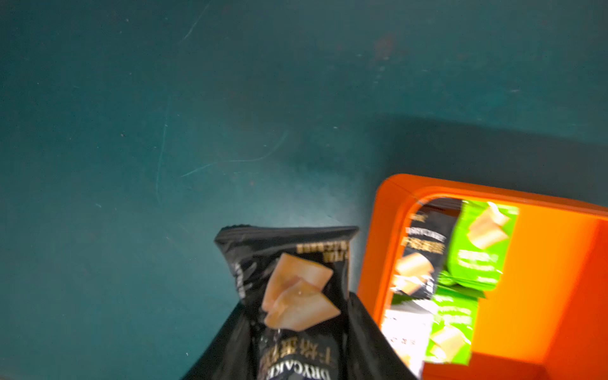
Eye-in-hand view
**Tell me if the spot at [345, 188] is nearer to the camera than 0.4 m. Reply YES or NO.**
YES

**What's farther from the viewpoint: the spot at [213, 346] or the spot at [469, 157]?**
spot at [469, 157]

**whether the spot at [360, 142] is farther from the viewer than the spot at [345, 332]
Reply YES or NO.**
YES

**The spot at [494, 219] closer than 0.1 m to the lens? Reply YES or NO.**
NO

**please estimate depth for the spot at [426, 45]
(in metres) Leave out the unit.**
0.162

**Please estimate how far the spot at [345, 188] lies from the spot at [469, 157]. (in metres) Leave out the unit.**
0.104

